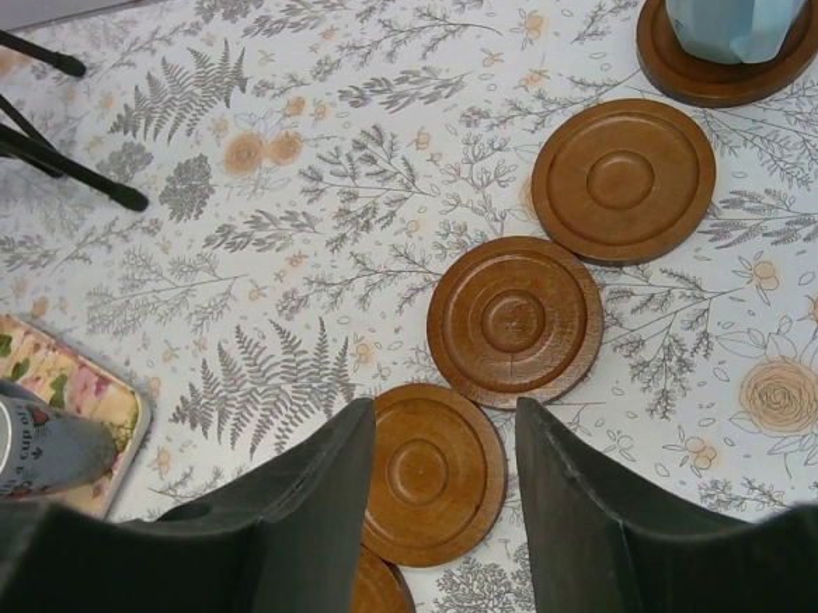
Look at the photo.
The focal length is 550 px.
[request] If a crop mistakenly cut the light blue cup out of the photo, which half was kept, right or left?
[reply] Left.
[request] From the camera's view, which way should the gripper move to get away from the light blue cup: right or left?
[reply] Left.
